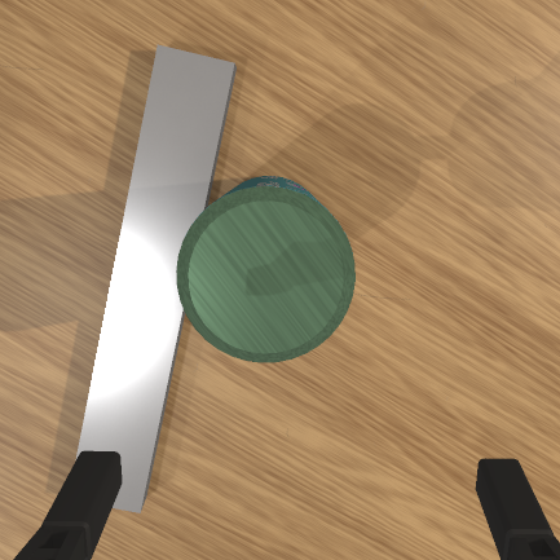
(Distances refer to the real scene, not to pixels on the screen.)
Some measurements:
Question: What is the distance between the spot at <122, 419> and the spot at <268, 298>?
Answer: 15.8 centimetres

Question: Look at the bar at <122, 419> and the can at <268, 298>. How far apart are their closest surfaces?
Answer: 0.4 centimetres

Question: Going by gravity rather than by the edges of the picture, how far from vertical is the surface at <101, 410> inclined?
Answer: 90°

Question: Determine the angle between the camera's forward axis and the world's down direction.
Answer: 10°

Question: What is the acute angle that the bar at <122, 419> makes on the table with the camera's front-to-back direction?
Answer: 15°

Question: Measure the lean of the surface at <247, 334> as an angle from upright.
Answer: 90°

